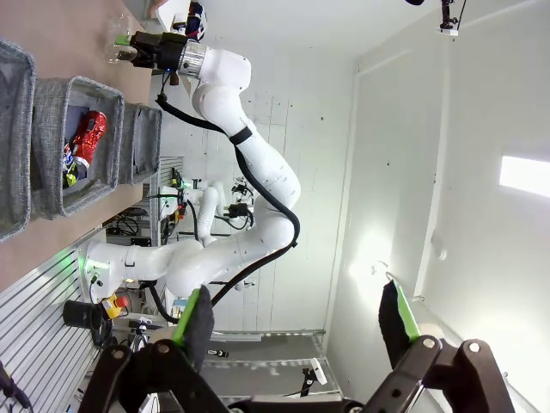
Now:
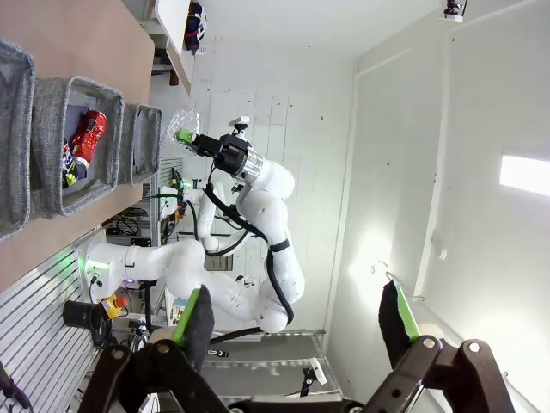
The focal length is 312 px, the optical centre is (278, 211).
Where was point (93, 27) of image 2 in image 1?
[93, 28]
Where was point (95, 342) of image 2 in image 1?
[96, 341]
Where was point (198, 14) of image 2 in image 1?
[199, 14]
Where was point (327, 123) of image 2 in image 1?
[328, 123]
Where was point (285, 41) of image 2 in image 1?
[286, 41]
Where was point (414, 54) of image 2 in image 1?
[414, 54]
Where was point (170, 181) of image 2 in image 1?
[170, 181]
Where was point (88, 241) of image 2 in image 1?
[89, 241]
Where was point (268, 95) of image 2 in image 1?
[268, 96]
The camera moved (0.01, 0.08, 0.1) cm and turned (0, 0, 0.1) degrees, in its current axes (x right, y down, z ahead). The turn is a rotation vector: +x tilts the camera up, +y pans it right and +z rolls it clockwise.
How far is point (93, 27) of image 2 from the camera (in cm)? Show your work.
In image 1: (93, 28)
Lens distortion: too large to triangulate
Estimated depth ≈ 51.2 cm
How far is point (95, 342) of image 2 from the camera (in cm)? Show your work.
In image 1: (96, 341)
Lens distortion: too large to triangulate
Estimated depth ≈ 89.4 cm
